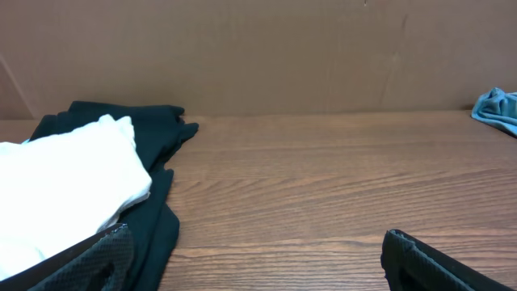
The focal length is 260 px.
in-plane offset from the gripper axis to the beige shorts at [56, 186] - 25.0 cm left; 11.2 cm down
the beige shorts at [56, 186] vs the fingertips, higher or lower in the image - higher
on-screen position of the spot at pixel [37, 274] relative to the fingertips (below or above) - below
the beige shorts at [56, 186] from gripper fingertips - 33.6 cm
